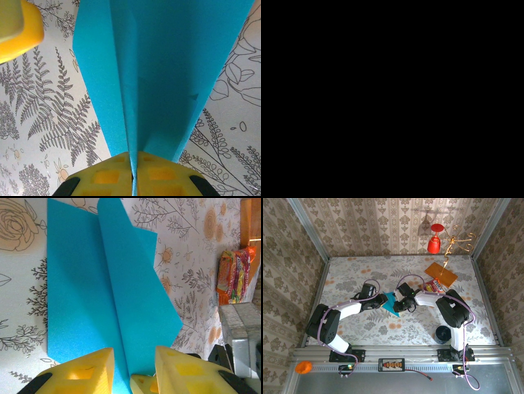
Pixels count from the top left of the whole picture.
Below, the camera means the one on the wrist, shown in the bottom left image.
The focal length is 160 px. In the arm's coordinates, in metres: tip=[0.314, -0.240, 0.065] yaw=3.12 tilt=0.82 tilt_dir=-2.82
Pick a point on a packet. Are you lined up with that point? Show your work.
Packet: at (234, 276)
Spot straight below the gripper: (93, 332)
Offset right in the image ≈ 0.270 m
Offset up in the image ≈ 0.027 m
Image right, in the arm's axes = (cos(yaw), sin(yaw)) = (cos(3.12), sin(3.12)) = (-1.000, 0.022)
Image up, in the arm's axes = (-sin(yaw), cos(yaw)) = (-0.022, -1.000)
Move = offset right × image right + offset up × image up = 0.270 × (-1.000, 0.022) + 0.027 × (-0.022, -1.000) = (-0.271, -0.021) m
Target = tip + move = (0.314, -0.240) + (-0.271, -0.021) = (0.043, -0.261) m
Length of the move = √((-0.271)² + (-0.021)²) = 0.272 m
Lined up (within 0.02 m)? 0.272 ≥ 0.02, so no
